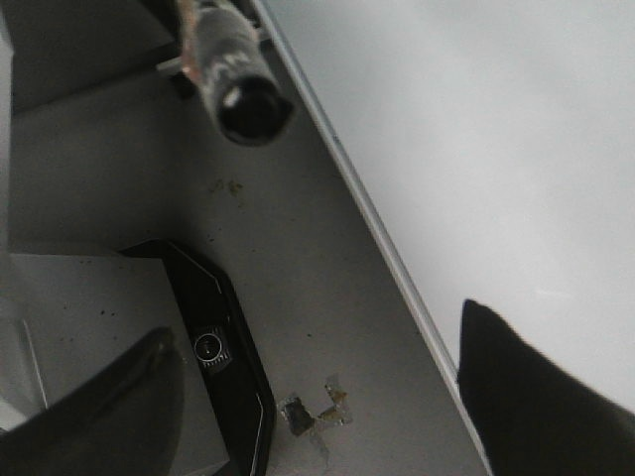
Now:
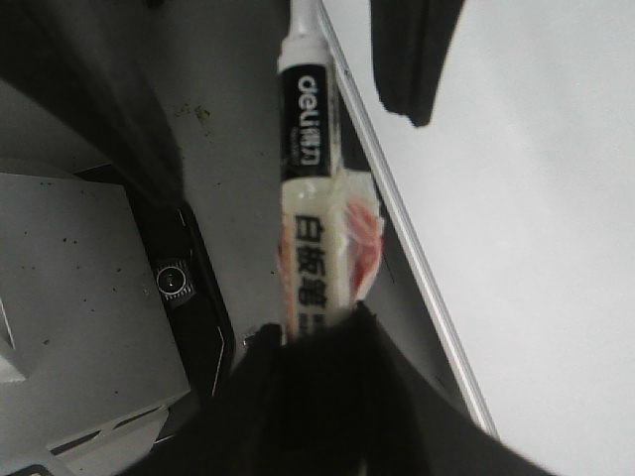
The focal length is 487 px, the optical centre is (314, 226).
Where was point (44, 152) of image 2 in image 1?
[94, 234]
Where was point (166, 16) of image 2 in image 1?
[200, 103]
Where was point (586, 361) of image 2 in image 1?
hidden
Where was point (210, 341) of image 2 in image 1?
[249, 408]
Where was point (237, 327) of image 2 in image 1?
[277, 394]
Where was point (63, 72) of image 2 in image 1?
moved
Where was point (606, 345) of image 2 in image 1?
hidden
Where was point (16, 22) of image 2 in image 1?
moved
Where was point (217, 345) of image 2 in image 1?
[257, 412]
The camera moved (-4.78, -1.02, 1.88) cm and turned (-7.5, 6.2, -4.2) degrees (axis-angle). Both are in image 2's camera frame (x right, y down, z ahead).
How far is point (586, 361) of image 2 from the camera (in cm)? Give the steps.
Same point in image 1: hidden, so can't triangulate
Estimated depth ~ 33.0 cm
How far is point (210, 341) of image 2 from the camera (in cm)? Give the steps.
Same point in image 1: (249, 408)
Lens distortion: small
Without the rotation = (249, 408) rotated by (7.5, -6.2, 4.2) degrees = (187, 334)
Disparity in x = 187 - 210 = -23 px
Pixels from centre = 187 - 314 = -127 px
Depth = (focal length * move right - pixels from centre * move ahead) / disparity = (487 * (-4.78) - (-127) * 1.88) / (-23) = (-2327.86 - (-238.76)) / (-23) = -2089.1 / (-23) = 90.8 cm
